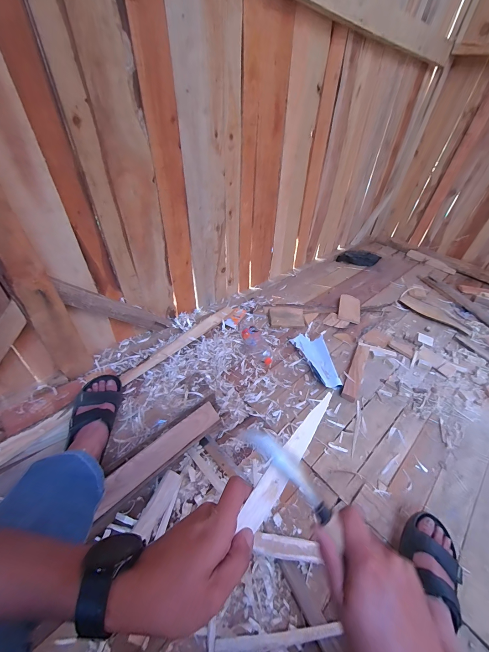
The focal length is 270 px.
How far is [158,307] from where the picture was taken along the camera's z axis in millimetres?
974

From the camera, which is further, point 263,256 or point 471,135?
point 471,135

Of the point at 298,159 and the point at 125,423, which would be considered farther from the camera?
the point at 298,159

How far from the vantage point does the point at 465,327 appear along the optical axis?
124.6cm

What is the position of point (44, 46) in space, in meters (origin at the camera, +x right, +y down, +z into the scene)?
(-0.369, -0.516, 0.493)

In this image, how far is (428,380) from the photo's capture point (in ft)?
3.26

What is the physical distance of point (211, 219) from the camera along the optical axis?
3.078 feet

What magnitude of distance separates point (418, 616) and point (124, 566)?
0.802ft

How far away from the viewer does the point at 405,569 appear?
0.766 feet

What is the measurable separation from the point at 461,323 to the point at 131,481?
148.8 centimetres

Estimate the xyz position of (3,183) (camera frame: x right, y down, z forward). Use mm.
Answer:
(-471, -279, 521)

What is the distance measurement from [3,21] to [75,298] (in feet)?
1.70

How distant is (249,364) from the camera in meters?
0.97

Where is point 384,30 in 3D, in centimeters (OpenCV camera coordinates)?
(52.8, -111.7, 100.9)

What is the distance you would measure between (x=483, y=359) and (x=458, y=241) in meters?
0.99

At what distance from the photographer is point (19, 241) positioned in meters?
0.58

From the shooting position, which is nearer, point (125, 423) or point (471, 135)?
point (125, 423)

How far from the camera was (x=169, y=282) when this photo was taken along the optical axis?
0.95m

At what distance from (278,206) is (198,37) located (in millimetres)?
586

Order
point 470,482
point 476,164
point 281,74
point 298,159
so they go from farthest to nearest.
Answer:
point 476,164, point 298,159, point 281,74, point 470,482

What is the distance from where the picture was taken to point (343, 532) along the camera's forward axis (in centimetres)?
25.2

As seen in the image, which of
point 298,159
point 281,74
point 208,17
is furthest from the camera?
point 298,159

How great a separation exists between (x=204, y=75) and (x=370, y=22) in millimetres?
742
